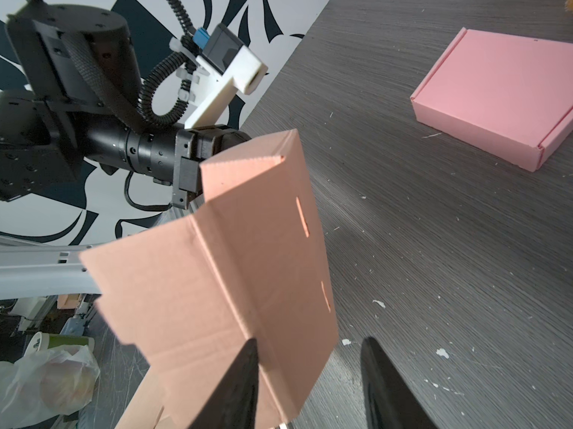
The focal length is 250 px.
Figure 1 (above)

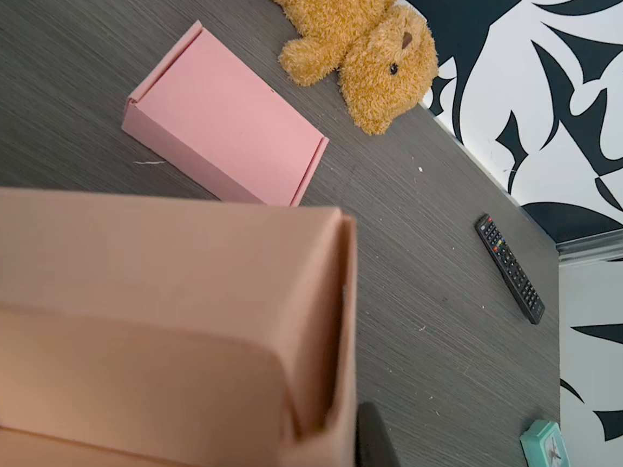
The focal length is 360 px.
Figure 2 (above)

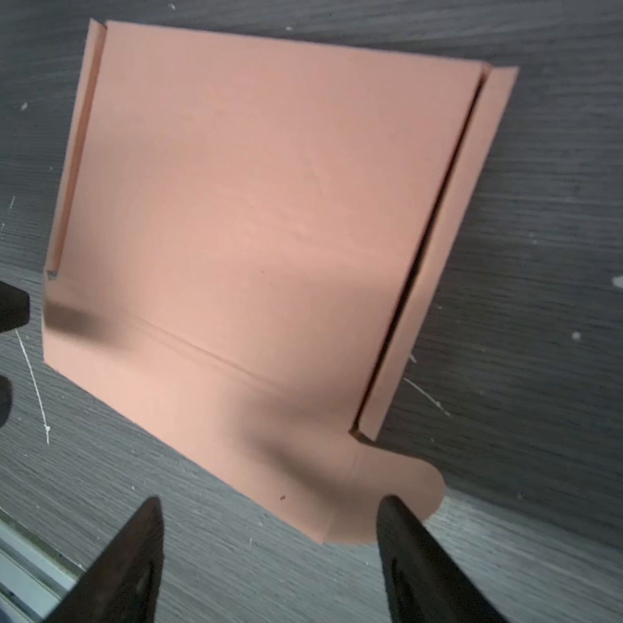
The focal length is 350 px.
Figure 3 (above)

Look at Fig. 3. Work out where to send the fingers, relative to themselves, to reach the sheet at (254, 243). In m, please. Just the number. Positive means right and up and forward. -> [-0.004, 0.055, 0.052]
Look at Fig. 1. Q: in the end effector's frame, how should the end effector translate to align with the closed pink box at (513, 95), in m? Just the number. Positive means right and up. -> [0.208, 0.066]
